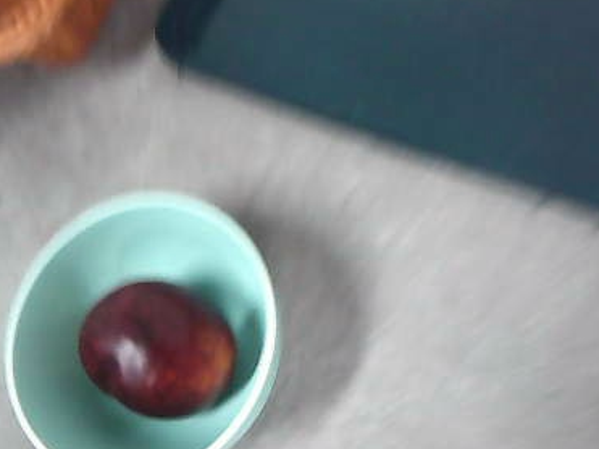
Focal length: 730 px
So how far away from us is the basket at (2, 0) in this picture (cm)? 43.1 cm.
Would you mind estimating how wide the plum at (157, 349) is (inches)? 2.5 in.
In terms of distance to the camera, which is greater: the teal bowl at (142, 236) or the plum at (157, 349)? The teal bowl.
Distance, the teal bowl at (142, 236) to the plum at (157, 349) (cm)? 6.8 cm.
